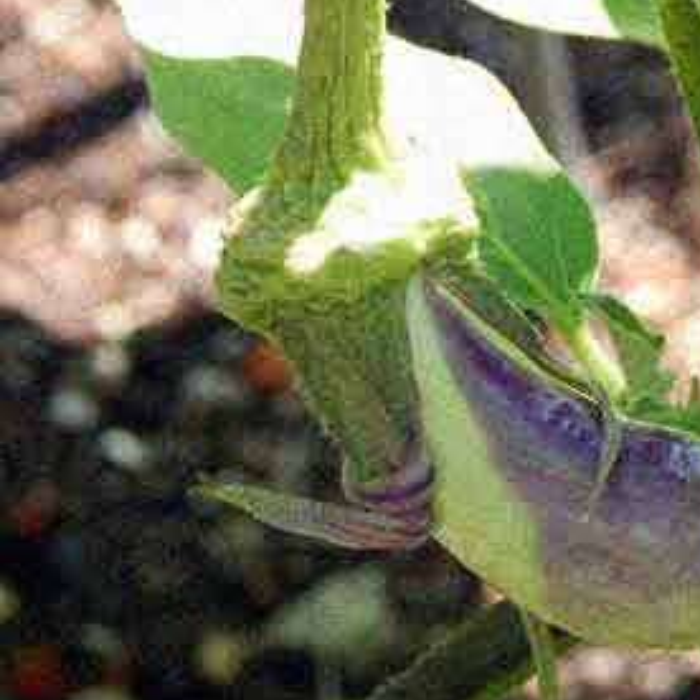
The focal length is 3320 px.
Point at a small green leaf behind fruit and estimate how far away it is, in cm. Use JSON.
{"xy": [635, 348], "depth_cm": 45.0}
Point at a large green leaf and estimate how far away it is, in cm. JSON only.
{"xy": [422, 102], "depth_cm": 45.4}
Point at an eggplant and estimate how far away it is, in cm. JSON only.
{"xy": [584, 495], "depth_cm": 34.8}
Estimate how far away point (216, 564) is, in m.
0.668
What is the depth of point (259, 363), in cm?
71.4
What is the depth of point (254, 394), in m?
0.705
